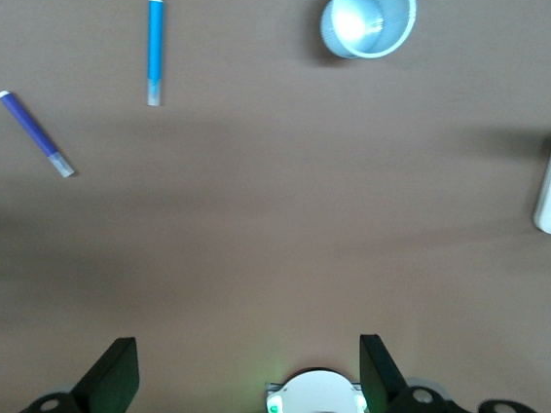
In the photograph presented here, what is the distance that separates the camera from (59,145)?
1.718 feet

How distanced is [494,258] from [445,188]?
0.162 m

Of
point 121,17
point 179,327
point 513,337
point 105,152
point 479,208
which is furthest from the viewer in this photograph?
point 513,337

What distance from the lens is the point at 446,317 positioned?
0.664 m

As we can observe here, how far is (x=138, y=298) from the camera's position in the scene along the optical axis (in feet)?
2.033

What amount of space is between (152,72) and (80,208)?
0.765 ft

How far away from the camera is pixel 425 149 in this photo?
55.3 cm

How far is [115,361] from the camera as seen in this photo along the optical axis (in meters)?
0.128

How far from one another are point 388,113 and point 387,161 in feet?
0.229

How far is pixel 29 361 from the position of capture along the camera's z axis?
65.5cm

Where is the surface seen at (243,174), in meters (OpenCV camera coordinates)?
(-0.046, -0.046, 0.553)

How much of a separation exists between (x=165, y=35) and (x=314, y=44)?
0.194 metres

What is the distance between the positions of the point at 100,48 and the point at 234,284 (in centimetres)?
39.4

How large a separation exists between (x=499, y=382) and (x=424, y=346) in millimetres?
188

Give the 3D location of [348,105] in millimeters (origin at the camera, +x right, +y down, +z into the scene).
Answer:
(101, -141, 525)

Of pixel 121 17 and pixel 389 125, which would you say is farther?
pixel 389 125

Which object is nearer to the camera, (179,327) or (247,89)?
(247,89)

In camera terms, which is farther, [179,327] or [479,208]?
[179,327]

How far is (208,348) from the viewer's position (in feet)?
2.175

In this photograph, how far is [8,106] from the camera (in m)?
0.490

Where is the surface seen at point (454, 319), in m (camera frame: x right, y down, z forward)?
(0.318, 0.202, 0.668)

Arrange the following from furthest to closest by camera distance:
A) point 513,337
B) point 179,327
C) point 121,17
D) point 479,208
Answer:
point 513,337 > point 179,327 > point 479,208 > point 121,17

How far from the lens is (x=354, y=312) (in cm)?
65.1
